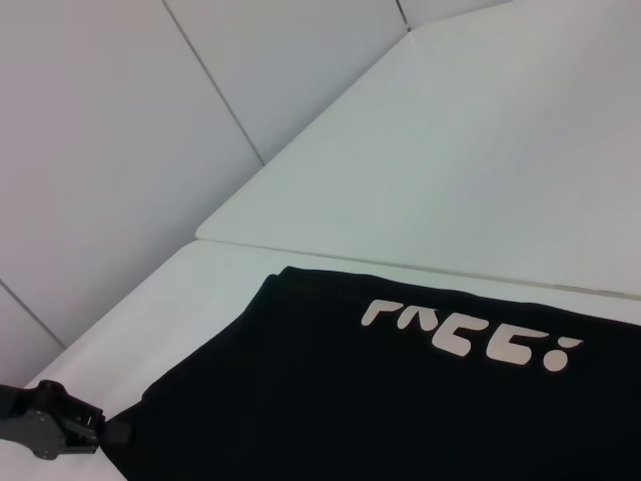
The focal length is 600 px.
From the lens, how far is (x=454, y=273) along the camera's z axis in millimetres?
487

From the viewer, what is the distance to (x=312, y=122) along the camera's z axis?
0.956 m

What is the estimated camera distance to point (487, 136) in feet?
2.099

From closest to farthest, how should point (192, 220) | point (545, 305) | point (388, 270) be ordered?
point (545, 305)
point (388, 270)
point (192, 220)

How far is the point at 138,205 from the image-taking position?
82.3cm

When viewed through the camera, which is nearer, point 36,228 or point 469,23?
point 36,228

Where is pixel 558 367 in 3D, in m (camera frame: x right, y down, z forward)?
(0.138, 0.075, 0.365)

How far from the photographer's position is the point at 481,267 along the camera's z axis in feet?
1.562

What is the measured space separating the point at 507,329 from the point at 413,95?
19.71 inches

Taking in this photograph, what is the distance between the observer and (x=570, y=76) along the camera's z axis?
0.657 metres

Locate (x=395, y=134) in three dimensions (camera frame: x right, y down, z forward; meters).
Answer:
(0.086, -0.135, 0.761)

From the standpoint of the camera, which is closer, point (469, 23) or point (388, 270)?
point (388, 270)

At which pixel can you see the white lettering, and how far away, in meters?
(451, 339), 0.428 meters

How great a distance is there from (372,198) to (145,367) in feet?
0.953

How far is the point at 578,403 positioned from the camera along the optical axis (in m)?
0.338

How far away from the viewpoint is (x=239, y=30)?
2.846ft

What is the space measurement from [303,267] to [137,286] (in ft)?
1.095

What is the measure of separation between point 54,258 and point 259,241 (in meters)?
0.270
